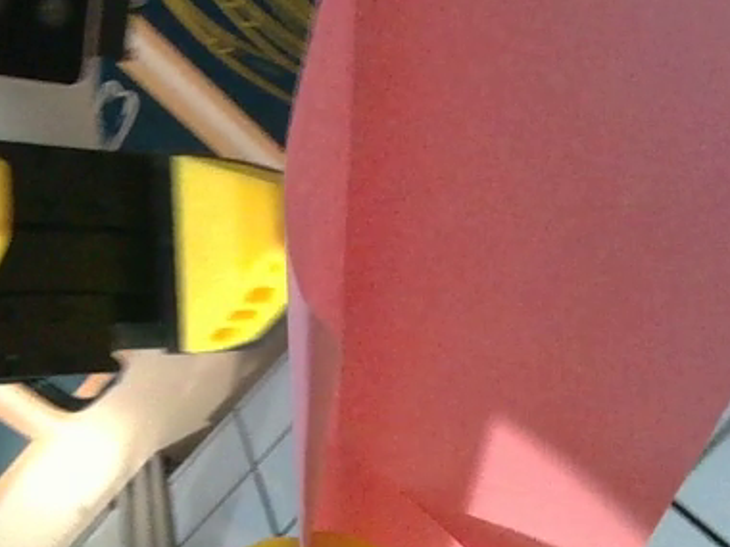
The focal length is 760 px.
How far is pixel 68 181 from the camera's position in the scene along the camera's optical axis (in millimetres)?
214

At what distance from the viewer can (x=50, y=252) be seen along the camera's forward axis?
210mm

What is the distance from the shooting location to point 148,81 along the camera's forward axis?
0.685 m

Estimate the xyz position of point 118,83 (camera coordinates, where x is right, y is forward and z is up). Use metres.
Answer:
(-0.225, 0.676, 0.173)

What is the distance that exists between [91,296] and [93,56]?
73 millimetres

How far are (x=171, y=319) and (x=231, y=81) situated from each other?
0.530 meters

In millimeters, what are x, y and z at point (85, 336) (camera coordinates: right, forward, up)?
(-81, 212, -18)

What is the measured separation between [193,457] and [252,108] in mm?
342

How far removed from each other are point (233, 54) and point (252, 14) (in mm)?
40

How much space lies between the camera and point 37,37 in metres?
0.211

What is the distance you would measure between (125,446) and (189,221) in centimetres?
63.7

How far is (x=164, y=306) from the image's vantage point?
22.5 cm

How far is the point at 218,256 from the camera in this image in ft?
0.642

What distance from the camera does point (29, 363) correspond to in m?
0.200

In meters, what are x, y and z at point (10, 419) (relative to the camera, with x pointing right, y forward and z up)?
(-0.358, 0.728, -0.148)

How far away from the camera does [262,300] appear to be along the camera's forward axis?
0.193 meters

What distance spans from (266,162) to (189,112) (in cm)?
8.8

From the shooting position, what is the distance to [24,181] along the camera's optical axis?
20.6cm
